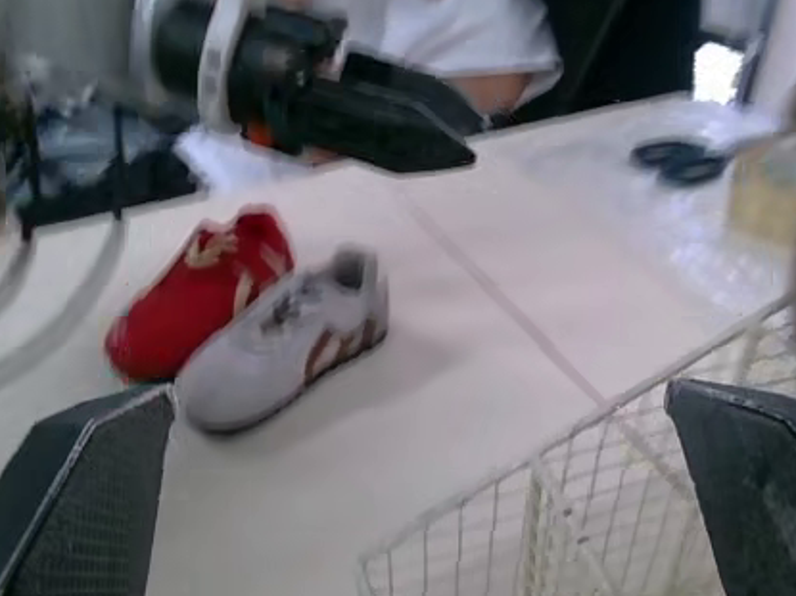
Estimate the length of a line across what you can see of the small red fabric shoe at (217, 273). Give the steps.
Real size ≈ 15.5 cm
Opposite edges: (115, 368), (277, 219)
Size in the image = sqrt((277 - 115)^2 + (368 - 219)^2) = 220 px
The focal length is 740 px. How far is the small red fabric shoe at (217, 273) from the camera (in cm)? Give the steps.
Depth = focal length * real size / size in the image = 740 * 15.5 / 220 = 52.1 cm
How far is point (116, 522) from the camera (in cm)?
8.0
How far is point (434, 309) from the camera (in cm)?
54.4
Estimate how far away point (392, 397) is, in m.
0.47
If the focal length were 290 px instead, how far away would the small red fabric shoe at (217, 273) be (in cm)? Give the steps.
Depth = focal length * real size / size in the image = 290 * 15.5 / 220 = 20.4 cm
